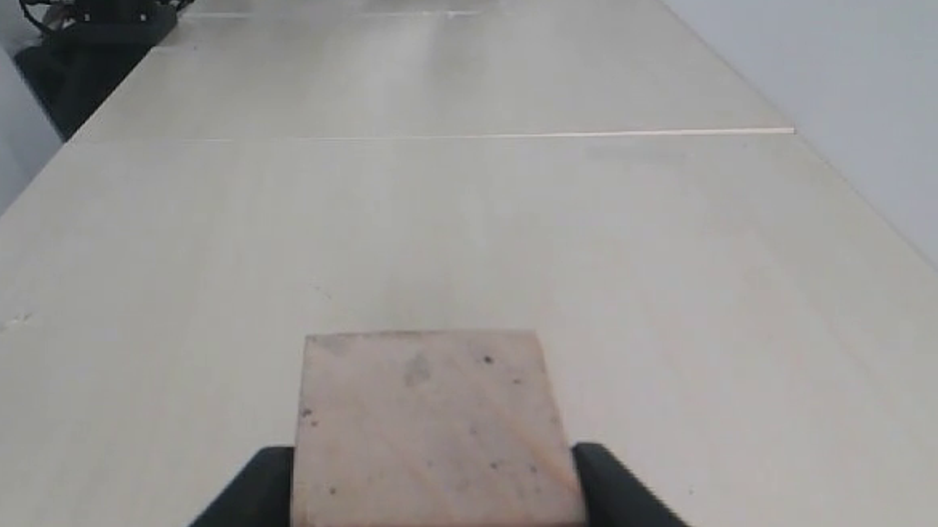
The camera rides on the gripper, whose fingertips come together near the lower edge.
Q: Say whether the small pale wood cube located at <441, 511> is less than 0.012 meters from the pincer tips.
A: no
